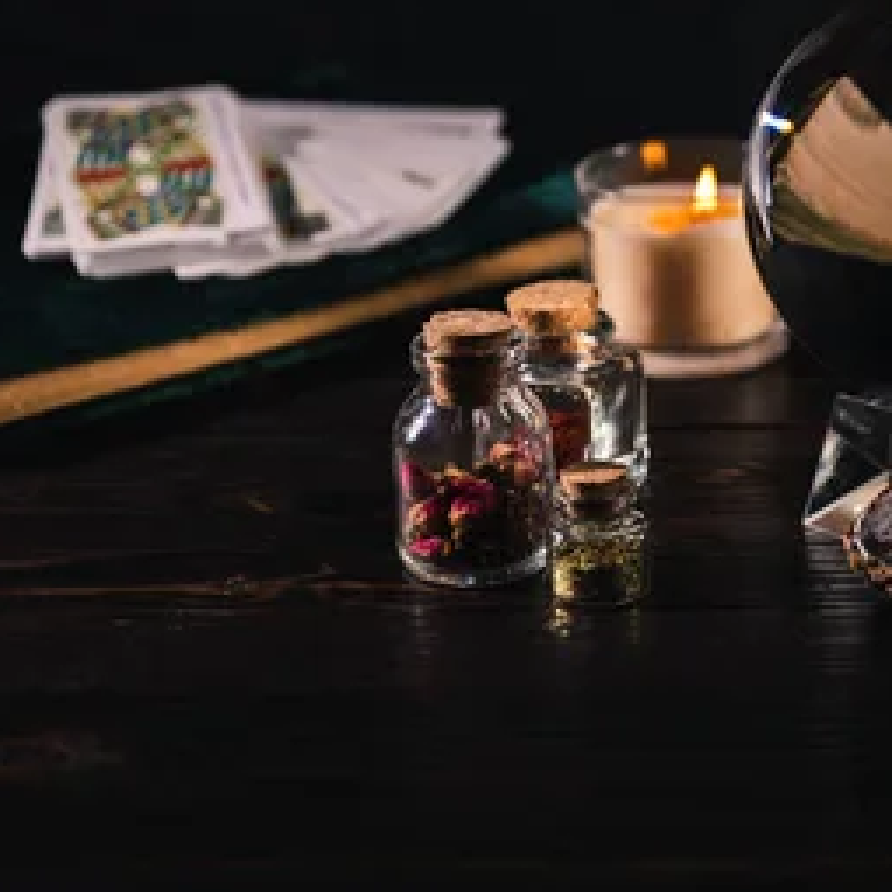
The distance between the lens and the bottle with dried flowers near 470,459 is 1033 millimetres.
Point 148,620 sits 1016 millimetres from the camera.
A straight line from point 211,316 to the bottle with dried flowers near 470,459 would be 159 millimetres long.
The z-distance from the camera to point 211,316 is 1164 millimetres.
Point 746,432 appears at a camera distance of 1133 millimetres.
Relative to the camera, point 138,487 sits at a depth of 1099 millimetres.
